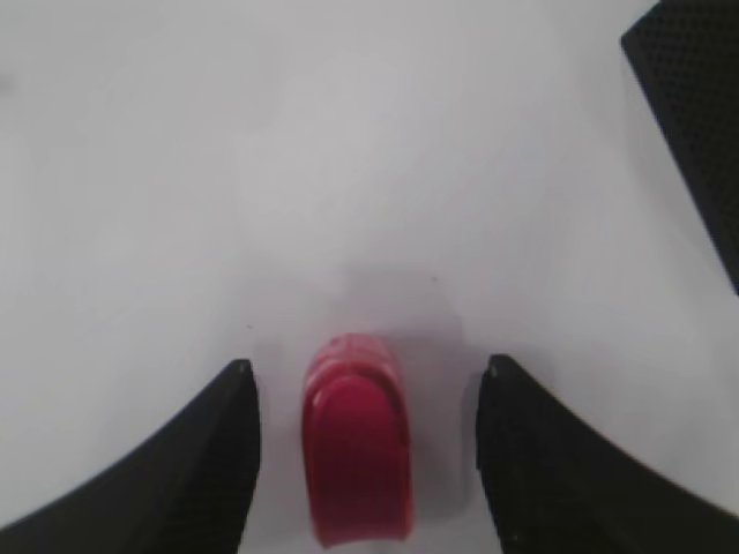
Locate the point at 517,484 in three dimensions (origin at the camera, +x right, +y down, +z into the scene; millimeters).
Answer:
(24, 38, 95)

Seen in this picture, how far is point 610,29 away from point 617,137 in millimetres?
28

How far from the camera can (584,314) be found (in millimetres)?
139

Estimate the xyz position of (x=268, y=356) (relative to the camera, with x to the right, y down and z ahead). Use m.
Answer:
(-0.025, 0.024, 0.136)

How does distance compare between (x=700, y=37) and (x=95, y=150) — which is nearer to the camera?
(x=700, y=37)

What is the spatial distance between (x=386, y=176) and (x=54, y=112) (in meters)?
0.082

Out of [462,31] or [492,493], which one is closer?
[492,493]

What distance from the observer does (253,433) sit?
11.1 cm

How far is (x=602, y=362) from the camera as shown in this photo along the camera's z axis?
5.44 inches

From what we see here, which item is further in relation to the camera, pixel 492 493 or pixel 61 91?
pixel 61 91

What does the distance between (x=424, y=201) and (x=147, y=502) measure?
92 millimetres

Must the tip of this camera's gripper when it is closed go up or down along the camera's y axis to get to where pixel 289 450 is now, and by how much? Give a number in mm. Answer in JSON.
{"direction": "down", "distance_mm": 21}

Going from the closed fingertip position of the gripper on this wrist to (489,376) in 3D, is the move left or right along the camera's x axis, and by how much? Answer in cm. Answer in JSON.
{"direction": "right", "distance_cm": 2.4}

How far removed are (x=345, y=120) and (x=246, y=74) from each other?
2.7 centimetres

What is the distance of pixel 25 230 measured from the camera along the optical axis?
13.6 centimetres

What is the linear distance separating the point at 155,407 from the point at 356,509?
0.057 m

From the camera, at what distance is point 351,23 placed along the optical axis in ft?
0.466

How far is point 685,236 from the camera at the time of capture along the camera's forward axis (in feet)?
0.462

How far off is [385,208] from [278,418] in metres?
0.057

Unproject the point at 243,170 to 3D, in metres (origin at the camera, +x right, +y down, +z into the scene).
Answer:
(-0.032, -0.021, 0.139)

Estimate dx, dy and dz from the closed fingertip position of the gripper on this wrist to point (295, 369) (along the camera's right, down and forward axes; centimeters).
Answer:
(-1.7, 0.2, 1.5)

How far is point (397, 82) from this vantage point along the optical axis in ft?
0.464

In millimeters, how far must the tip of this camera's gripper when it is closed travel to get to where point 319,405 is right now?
22

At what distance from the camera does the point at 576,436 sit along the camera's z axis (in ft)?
0.280

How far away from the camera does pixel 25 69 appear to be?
0.139 m
